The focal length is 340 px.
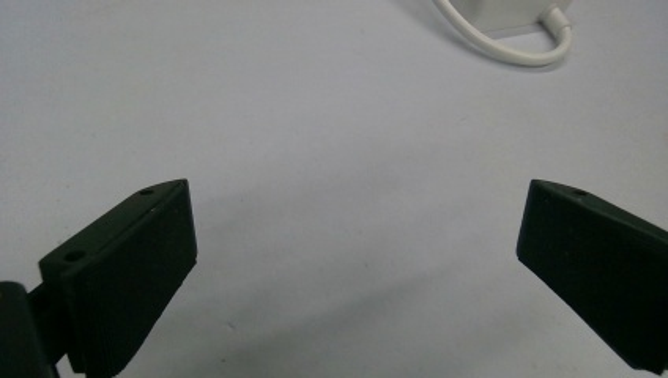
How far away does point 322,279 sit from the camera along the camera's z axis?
12.8cm

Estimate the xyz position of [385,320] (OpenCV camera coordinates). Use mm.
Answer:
(18, 48, 124)

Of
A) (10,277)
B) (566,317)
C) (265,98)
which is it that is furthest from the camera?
(265,98)

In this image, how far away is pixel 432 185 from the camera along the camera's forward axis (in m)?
0.155

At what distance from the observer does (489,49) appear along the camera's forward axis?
0.201m

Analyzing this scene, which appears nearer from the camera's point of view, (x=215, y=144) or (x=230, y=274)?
(x=230, y=274)

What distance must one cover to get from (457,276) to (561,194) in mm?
65

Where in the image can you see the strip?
(504, 13)

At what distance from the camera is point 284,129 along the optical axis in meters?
0.159

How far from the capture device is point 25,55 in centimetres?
15.8

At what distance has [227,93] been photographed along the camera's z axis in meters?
0.164

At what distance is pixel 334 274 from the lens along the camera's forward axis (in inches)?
5.08

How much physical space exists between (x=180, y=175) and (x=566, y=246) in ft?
0.438

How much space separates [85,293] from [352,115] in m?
0.135

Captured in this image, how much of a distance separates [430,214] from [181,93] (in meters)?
0.127

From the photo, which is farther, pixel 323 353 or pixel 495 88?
pixel 495 88

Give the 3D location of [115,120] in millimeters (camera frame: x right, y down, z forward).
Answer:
(-95, -30, 148)

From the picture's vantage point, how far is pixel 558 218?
0.266 ft
